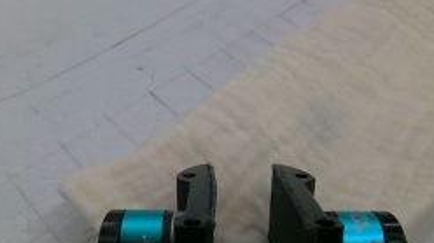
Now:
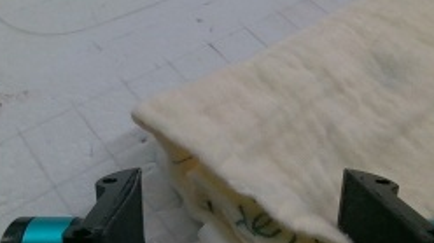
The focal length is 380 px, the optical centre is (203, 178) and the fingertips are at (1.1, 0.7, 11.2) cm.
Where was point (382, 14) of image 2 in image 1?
[316, 54]
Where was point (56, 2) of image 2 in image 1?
out of view
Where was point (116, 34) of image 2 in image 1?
[53, 93]
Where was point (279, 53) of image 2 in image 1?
[213, 112]
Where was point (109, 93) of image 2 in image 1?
[46, 159]
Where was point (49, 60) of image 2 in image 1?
out of view
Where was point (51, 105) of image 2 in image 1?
out of view
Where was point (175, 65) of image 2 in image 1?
[116, 120]
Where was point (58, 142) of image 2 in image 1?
out of view
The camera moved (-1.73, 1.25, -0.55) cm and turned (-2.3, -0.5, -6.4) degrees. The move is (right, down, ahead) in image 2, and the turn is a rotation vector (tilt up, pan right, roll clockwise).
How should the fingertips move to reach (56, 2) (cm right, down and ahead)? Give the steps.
In image 1: out of view, so can't triangulate
Estimated depth: about 15.4 cm
Right of the camera = (x - centre x) * depth / focal length = (56 - 203) * 15.4 / 380 = -6.0 cm
Down from the camera = (y - centre y) * depth / focal length = (2 - 178) * 15.4 / 380 = -7.1 cm
From the fingertips = (right, down, depth) - fingertips = (-6.0, -7.1, 15.4) - (1.1, 0.7, 11.2) = (-7.1, -7.8, 4.2) cm
Would the fingertips close on that exact spot? no
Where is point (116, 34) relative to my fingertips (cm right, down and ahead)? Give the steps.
In image 1: (53, 93)
Lens distortion: small
With the camera's turn undone = (53, 93) rotated by (2.3, 0.5, 6.4) degrees = (67, 61)
Parallax in x = 67 - 116 = -49 px
Pixels from centre = 67 - 203 = -136 px
Depth = (focal length * move right - pixels from centre * move ahead) / parallax = (380 * (-1.73) - (-136) * (-0.55)) / (-49) = (-657.4 - 74.8) / (-49) = -732.2 / (-49) = 14.9 cm
Right of the camera = (x - centre x) * depth / focal length = (116 - 203) * 14.9 / 380 = -3.4 cm
Down from the camera = (y - centre y) * depth / focal length = (34 - 178) * 14.9 / 380 = -5.6 cm
From the fingertips = (right, down, depth) - fingertips = (-3.4, -5.6, 14.9) - (1.1, 0.7, 11.2) = (-4.5, -6.3, 3.7) cm
Would the fingertips close on that exact spot? no
